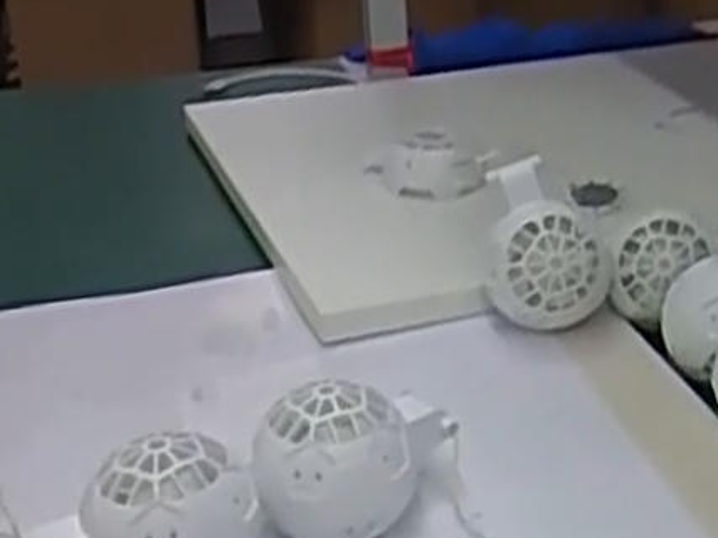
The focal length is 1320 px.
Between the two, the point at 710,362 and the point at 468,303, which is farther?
the point at 468,303

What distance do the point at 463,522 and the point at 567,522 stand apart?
1.72 inches

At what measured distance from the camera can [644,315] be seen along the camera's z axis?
2.079 ft

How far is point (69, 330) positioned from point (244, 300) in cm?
9.0

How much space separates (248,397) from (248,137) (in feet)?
1.30

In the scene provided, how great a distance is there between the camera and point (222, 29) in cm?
290.6

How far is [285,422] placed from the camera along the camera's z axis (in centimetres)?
49.1

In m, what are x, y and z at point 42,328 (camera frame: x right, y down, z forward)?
(-0.161, 0.030, 0.691)

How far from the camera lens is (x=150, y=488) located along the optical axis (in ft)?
1.54

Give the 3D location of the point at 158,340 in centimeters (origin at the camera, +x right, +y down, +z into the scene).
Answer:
(-9.7, 3.5, 65.6)

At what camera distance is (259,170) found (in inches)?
40.80

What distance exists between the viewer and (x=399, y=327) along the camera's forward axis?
0.65 metres

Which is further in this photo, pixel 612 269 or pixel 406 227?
pixel 406 227

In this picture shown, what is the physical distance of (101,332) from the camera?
68.5 cm

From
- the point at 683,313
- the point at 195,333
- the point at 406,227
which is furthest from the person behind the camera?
the point at 406,227

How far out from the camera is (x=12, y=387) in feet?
2.14

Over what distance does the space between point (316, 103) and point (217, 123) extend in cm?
7.4

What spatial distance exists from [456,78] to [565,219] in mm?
374

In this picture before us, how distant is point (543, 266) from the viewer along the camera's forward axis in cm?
60.9

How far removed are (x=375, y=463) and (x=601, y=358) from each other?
0.17m

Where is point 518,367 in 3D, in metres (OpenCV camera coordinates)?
(0.075, 0.046, 0.616)

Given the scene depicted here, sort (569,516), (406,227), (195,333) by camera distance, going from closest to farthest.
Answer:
(569,516)
(195,333)
(406,227)

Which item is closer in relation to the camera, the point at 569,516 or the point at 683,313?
the point at 569,516
